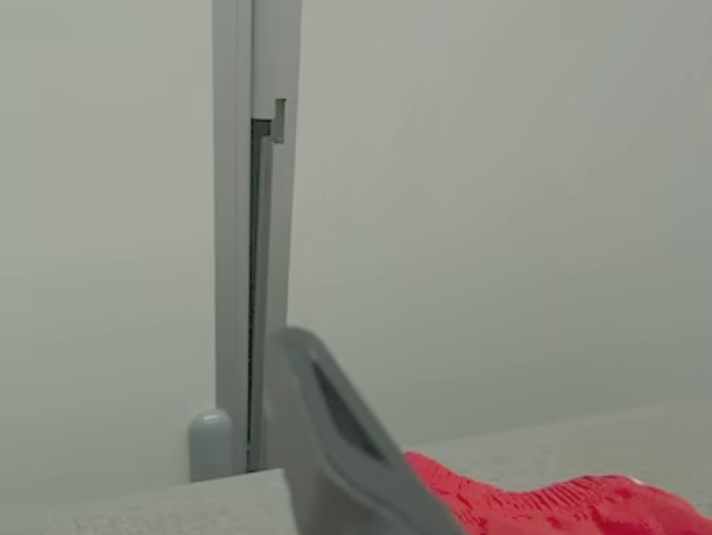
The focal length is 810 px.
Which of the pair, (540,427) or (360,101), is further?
(360,101)

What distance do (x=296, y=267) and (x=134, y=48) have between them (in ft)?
0.74

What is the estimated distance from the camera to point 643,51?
74.9 centimetres

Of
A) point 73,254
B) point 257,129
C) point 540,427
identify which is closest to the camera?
point 540,427

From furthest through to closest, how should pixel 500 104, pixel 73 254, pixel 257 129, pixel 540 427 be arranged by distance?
pixel 500 104
pixel 257 129
pixel 73 254
pixel 540 427

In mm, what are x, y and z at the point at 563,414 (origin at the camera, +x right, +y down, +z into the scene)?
(195, 144, 858)

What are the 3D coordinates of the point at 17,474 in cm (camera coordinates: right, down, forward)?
(-27.6, 17.4, 62.4)

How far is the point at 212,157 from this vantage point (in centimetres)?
61.3

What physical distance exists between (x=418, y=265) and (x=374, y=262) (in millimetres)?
42

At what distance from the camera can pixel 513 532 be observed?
0.27 metres

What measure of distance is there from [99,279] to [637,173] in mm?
480

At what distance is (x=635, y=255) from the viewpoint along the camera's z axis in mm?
822

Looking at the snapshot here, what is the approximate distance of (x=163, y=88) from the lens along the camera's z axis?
0.58 metres

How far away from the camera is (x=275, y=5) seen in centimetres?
60.0

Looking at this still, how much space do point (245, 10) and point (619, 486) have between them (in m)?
0.42

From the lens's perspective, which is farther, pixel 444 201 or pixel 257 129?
pixel 444 201

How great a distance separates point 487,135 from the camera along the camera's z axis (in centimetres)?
71.3

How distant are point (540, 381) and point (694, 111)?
271mm

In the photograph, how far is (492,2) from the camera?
674 millimetres

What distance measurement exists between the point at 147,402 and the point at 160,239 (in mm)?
144

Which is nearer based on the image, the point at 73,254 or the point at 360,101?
the point at 73,254

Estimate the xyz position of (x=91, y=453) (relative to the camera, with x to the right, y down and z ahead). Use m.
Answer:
(-0.219, 0.158, 0.648)

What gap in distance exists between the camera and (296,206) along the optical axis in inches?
26.05
